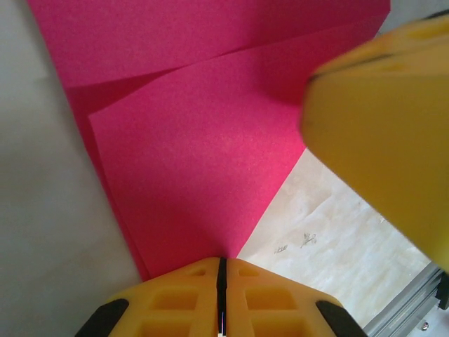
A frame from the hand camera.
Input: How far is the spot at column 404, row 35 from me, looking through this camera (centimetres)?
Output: Close to 6 cm.
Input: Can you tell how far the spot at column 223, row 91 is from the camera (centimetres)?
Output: Approximately 7 cm.
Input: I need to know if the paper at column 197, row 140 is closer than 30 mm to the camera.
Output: nope
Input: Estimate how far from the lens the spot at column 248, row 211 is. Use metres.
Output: 0.09 m, roughly.
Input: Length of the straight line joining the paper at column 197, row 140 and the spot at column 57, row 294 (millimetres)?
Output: Approximately 51 mm.
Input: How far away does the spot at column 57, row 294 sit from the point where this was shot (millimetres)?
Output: Looks like 67 mm.
